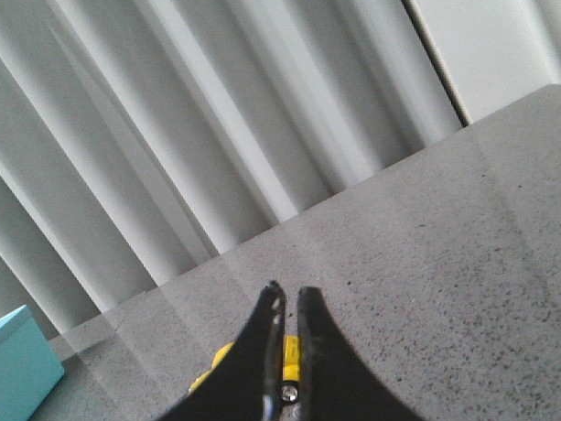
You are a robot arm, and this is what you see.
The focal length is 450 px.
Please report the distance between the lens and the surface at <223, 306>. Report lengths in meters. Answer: Roughly 0.511 meters.
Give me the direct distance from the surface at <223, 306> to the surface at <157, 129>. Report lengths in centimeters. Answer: Roughly 31.0 centimeters.
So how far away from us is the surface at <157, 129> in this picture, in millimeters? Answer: Close to 680 millimeters.
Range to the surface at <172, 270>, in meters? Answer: Roughly 0.744 meters.
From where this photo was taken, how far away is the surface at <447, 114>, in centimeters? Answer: Roughly 62.9 centimeters.
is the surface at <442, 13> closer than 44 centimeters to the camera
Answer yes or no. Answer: No
